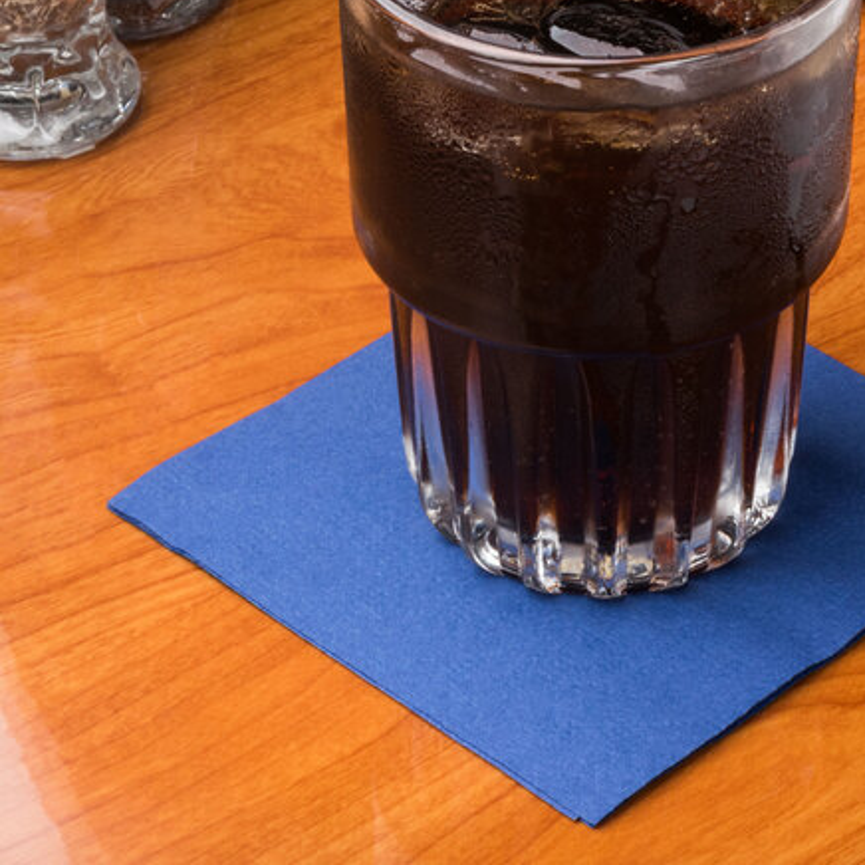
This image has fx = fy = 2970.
Q: Length of the ridged bottom of glass at pixel (600, 453)?
A: Around 2.7 inches long.
Q: what is distance between the drinking glass at pixel (600, 223) and the glass rim at pixel (598, 62)
A: My estimate is 1.2 inches.
Q: How far does the camera sit from the glass rim?
A: Roughly 18.0 inches from the viewpoint.
